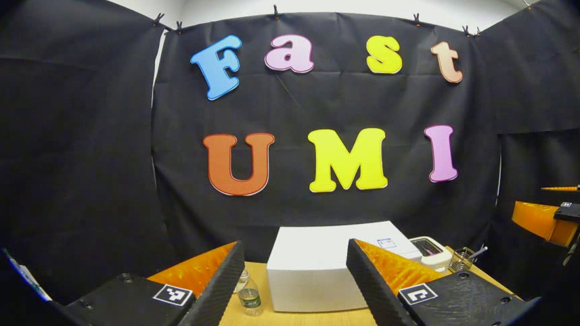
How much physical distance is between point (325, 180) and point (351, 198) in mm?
143

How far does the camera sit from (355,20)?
0.837 metres

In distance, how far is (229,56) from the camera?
34.15 inches

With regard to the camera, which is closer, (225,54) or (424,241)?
(424,241)

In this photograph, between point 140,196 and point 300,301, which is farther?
point 140,196

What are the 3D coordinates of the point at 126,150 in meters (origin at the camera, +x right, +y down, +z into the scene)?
(-0.661, -0.044, 0.688)

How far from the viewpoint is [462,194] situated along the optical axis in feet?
2.627

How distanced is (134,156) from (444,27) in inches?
70.79

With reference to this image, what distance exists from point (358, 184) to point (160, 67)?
1127 millimetres

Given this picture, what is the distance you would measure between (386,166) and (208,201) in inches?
30.66

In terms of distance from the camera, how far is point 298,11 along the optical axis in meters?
0.866

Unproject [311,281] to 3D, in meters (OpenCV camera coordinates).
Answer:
(0.048, 0.320, 0.442)

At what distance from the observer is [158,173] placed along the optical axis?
0.838 m

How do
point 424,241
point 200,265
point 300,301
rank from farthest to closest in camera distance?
1. point 424,241
2. point 300,301
3. point 200,265

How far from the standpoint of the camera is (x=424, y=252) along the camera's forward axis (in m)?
0.542

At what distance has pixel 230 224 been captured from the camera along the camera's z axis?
86.7 cm

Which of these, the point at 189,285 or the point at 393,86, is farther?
the point at 393,86

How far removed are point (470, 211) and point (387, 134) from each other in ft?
2.115

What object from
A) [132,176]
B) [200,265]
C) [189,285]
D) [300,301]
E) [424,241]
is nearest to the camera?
[189,285]

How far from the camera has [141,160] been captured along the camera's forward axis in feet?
2.493

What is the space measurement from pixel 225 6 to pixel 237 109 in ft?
2.491

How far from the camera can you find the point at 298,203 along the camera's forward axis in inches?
34.39

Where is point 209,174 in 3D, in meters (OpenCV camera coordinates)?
(-0.342, 0.060, 0.874)
